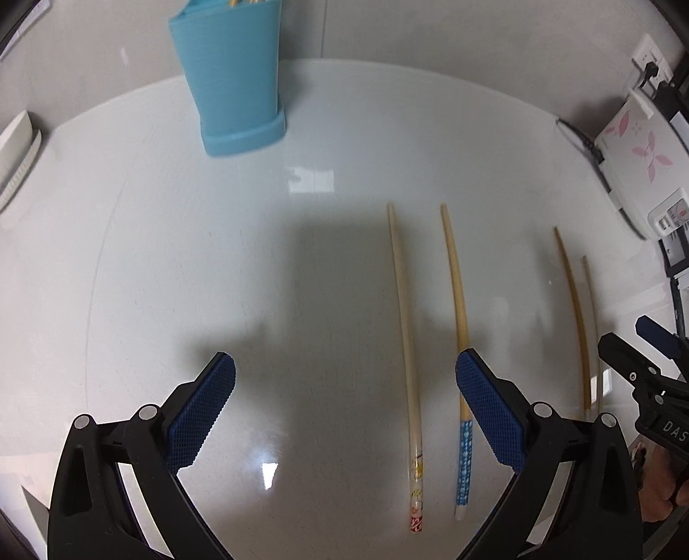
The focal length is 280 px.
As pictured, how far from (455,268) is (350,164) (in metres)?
0.117

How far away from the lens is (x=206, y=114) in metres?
0.165

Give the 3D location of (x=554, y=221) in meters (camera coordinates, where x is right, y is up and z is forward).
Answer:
(0.224, 0.063, 0.227)

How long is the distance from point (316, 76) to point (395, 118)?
11.5 cm

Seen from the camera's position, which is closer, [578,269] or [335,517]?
[335,517]

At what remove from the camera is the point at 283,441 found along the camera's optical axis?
13.7 centimetres

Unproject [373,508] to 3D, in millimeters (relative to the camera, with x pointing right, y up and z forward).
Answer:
(18, -141, 126)

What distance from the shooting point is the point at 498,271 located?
0.194 metres

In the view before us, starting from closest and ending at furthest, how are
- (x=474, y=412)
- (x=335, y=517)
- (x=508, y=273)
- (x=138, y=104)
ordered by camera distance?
(x=474, y=412) < (x=335, y=517) < (x=508, y=273) < (x=138, y=104)

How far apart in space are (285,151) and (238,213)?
71 mm

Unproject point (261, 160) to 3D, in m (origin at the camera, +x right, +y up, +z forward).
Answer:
(-0.068, 0.098, 0.205)

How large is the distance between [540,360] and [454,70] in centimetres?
38.5

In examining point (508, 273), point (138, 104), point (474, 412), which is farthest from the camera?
point (138, 104)

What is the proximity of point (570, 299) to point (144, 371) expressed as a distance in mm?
352

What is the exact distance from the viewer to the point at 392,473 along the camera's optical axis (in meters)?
0.136

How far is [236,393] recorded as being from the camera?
0.471 ft

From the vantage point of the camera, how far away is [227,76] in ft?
0.446

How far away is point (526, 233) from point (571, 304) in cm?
8.2

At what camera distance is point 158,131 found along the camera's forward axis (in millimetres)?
210

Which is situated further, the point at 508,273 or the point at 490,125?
the point at 490,125

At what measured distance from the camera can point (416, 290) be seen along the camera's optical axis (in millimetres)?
180

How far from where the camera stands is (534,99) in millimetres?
309

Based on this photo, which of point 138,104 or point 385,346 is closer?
point 385,346
